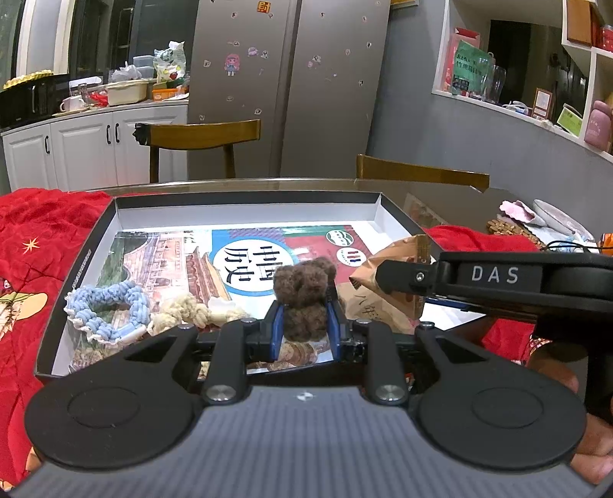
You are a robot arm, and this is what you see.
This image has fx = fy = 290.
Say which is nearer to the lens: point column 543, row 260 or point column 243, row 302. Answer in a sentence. Checking point column 543, row 260 against point column 243, row 302, the one with less depth is point column 543, row 260.
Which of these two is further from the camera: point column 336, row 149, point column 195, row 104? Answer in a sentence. Between point column 195, row 104 and point column 336, row 149, the one that lies farther from the camera is point column 336, row 149.
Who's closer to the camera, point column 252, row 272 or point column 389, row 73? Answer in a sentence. In the depth comparison of point column 252, row 272 and point column 389, row 73, the closer one is point column 252, row 272.
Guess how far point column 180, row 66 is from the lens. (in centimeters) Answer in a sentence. In camera coordinates, point column 180, row 66 has a depth of 142.0 centimetres.
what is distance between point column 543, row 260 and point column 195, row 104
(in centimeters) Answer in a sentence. Point column 543, row 260 and point column 195, row 104 are 132.8 centimetres apart.
